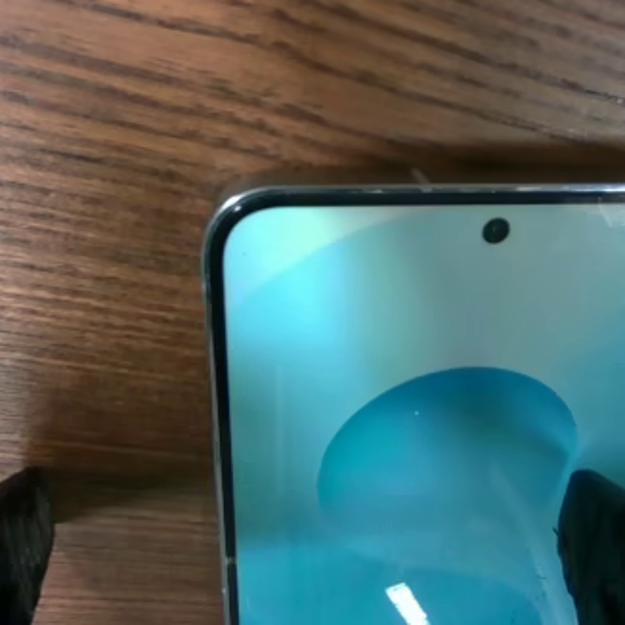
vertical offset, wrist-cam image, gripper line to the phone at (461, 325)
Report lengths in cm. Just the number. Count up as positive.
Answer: 2.9
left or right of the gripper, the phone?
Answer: right
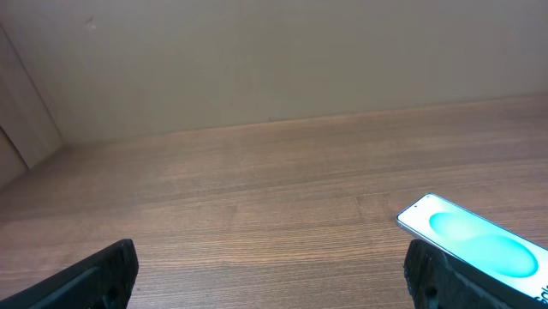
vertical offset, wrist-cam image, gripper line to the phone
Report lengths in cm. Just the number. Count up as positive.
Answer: -12.9
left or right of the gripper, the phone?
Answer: right
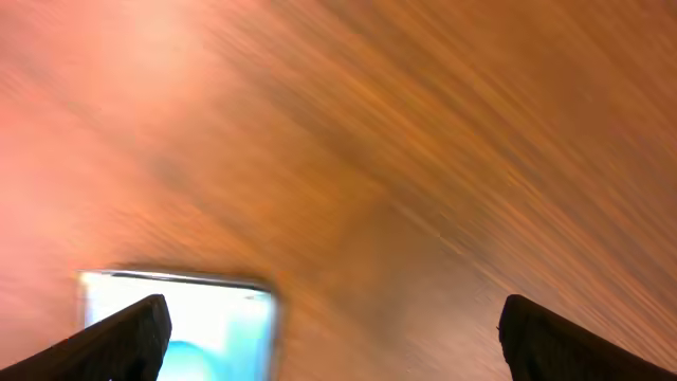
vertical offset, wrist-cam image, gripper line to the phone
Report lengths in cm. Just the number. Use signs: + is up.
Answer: -3.8
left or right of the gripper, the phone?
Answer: left
